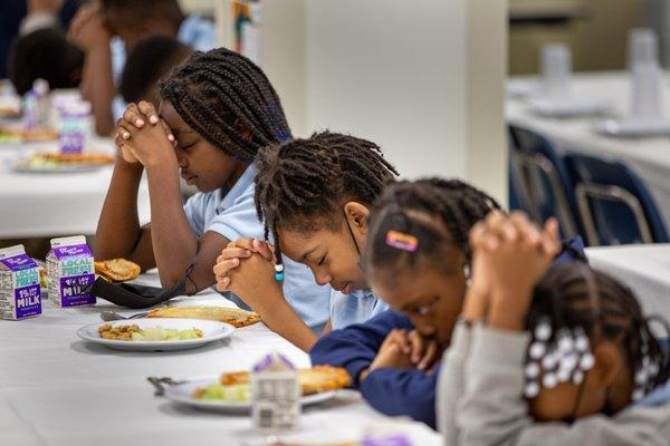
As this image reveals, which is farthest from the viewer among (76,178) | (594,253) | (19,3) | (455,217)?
(19,3)

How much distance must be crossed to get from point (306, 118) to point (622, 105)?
4233 millimetres

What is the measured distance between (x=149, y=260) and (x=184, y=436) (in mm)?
2369

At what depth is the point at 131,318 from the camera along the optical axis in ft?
14.0

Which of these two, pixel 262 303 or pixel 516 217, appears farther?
pixel 262 303

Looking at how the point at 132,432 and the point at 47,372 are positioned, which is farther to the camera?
the point at 47,372

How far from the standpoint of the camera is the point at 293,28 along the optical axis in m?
6.64

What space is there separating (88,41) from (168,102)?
5499 millimetres

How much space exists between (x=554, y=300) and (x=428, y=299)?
387 mm

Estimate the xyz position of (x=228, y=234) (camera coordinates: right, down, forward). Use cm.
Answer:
(-23, 3, 480)

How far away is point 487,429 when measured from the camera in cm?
262

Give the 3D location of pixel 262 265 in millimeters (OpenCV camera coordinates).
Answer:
(-134, 80, 4175)

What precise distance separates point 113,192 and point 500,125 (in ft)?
5.48

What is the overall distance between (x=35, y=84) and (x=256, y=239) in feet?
23.2

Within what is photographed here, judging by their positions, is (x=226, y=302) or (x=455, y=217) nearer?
(x=455, y=217)

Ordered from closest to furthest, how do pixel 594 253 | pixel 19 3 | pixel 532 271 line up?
pixel 532 271 < pixel 594 253 < pixel 19 3

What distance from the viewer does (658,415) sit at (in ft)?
8.65

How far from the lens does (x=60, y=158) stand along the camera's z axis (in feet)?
26.2

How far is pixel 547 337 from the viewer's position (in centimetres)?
260

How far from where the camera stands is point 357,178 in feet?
13.2

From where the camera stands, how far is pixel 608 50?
18803 mm

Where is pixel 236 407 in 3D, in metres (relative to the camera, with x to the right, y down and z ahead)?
(-0.14, 0.25, 3.08)

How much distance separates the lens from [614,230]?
288 inches
